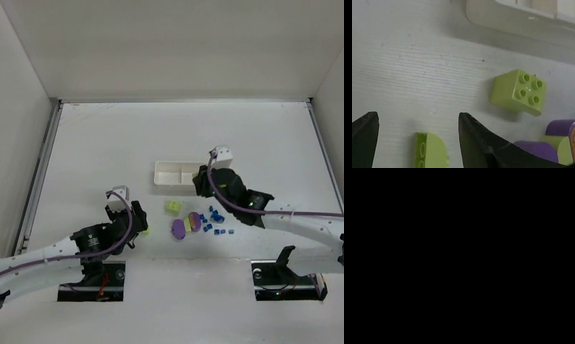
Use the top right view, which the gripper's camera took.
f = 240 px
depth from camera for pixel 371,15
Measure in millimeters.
It's about 224 mm away.
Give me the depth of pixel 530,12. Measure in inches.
That's 9.1 in.
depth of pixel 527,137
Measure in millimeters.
About 283 mm.
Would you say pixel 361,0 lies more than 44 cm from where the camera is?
nope
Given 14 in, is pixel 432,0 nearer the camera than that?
yep
